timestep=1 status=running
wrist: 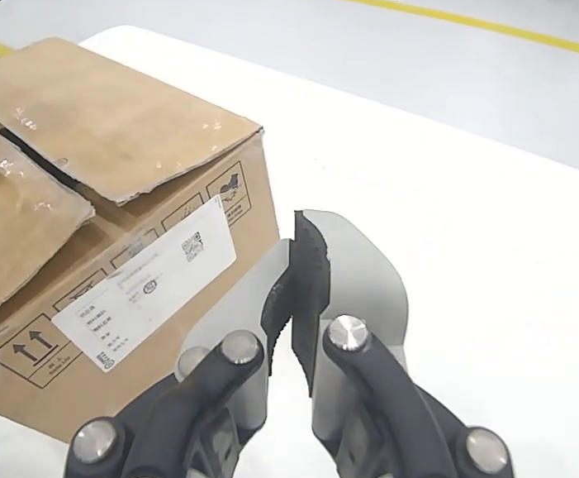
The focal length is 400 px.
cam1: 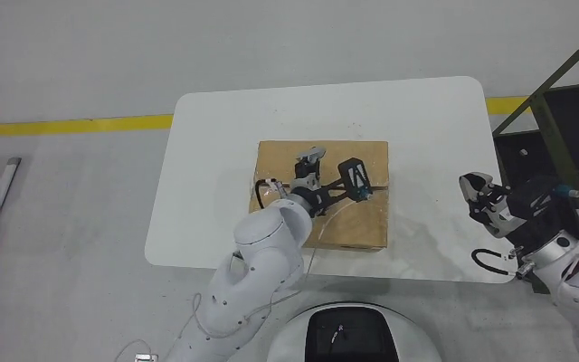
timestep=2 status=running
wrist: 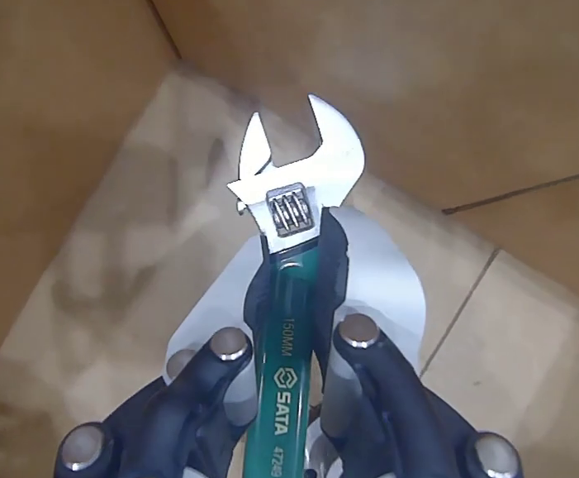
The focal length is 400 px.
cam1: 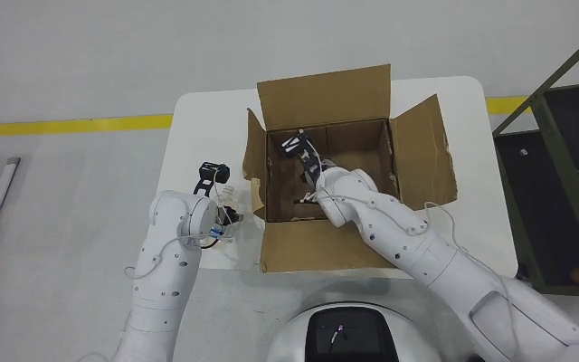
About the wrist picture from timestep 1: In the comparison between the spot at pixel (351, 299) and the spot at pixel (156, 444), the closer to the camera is the spot at pixel (156, 444).
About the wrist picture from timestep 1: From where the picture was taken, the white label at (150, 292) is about 27 cm away.
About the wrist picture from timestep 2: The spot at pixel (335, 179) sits 14 cm from the camera.
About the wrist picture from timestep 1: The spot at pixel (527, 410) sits 30 cm from the camera.
